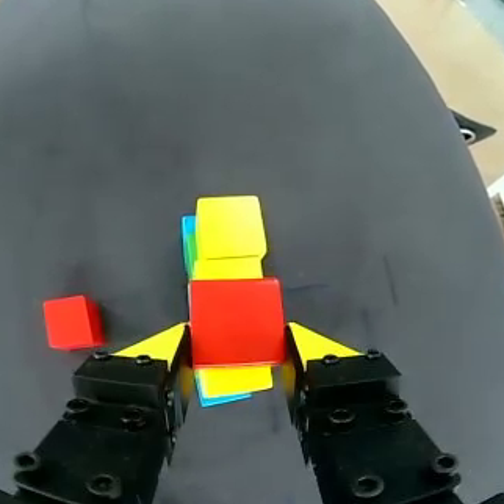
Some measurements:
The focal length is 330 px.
Give your best guess for how wide the red cube at (235, 321) is.
A. 14.8 centimetres B. 6.9 centimetres C. 31.5 centimetres D. 3.2 centimetres

D.

Which is nearer to the camera, would you say: the yellow cubes at (232, 227) or the red cube at (235, 321)?
A. the red cube B. the yellow cubes

A.

